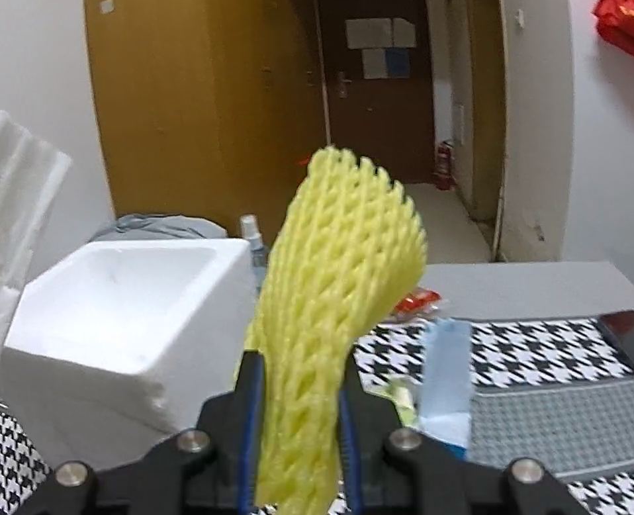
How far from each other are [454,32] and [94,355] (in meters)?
3.52

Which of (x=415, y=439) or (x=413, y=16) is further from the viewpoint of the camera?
(x=413, y=16)

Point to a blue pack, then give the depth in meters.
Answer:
(445, 384), 0.326 meters

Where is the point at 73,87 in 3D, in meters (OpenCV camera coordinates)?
(-0.972, -0.690, 1.318)

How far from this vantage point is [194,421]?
0.737ft

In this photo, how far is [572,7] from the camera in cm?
93.7

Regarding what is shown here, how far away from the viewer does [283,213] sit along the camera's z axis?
233.5cm

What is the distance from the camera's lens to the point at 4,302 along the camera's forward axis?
0.418 ft

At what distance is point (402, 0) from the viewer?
3.18 metres

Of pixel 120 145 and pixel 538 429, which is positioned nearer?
pixel 538 429

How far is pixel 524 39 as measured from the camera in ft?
4.66

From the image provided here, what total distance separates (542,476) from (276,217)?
216.6 cm

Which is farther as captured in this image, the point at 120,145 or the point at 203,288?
the point at 120,145

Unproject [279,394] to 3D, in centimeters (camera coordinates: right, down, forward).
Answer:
(-0.9, 3.5, 10.0)

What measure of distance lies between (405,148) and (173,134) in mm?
2775

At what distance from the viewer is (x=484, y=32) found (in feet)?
7.39

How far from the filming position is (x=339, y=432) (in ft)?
0.30

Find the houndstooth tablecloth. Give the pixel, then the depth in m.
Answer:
(593, 477), 0.237 m

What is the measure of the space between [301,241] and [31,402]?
0.24 metres
